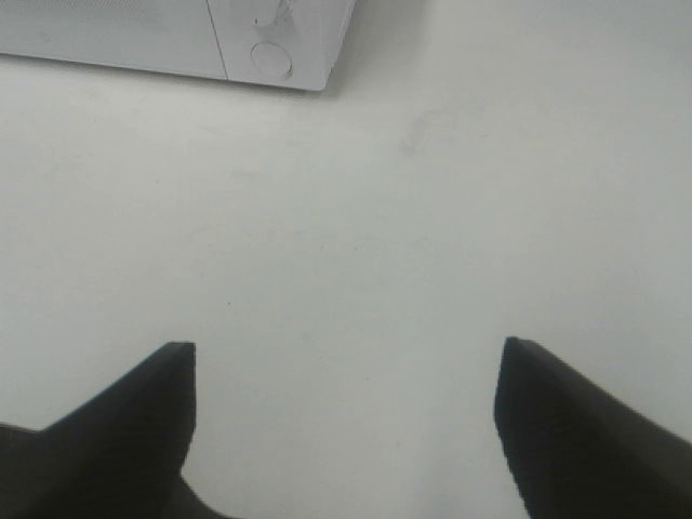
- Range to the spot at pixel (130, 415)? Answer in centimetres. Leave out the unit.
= 8.7
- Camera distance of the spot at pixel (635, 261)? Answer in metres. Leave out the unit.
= 0.406
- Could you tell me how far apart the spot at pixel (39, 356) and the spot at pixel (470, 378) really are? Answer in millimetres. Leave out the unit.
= 300
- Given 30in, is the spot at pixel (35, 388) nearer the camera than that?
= Yes
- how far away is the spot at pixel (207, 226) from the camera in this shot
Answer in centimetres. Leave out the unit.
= 43.6
